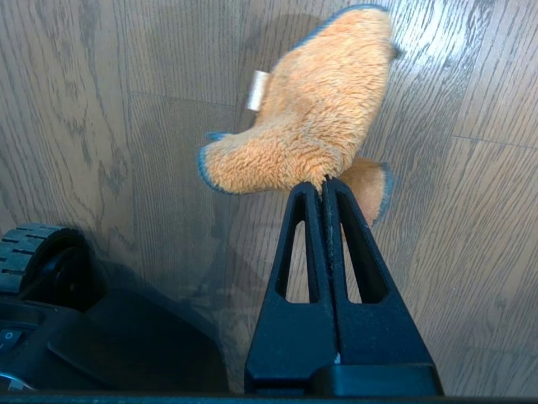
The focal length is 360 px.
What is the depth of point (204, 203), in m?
0.510
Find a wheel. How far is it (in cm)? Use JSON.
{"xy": [33, 242], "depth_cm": 45.3}
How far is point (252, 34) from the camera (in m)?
0.413
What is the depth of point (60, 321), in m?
0.370
